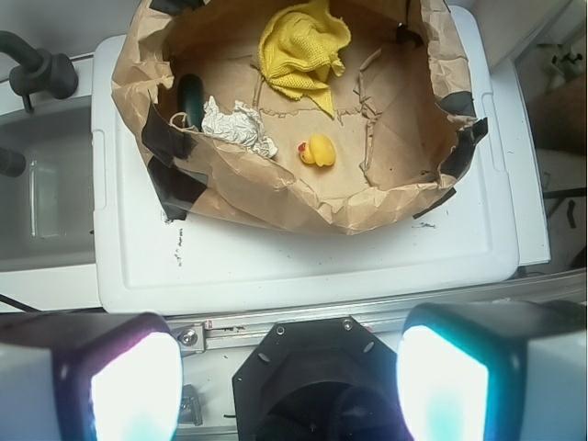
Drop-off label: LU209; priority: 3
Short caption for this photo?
Open paper bag holding assorted items
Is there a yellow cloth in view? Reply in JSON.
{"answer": "yes"}
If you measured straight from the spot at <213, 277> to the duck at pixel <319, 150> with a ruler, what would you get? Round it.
15 cm
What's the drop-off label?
LU209
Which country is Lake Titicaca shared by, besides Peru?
Lake Titicaca is shared by Peru and Bolivia.
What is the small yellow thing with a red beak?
It is a toy rubber duck.
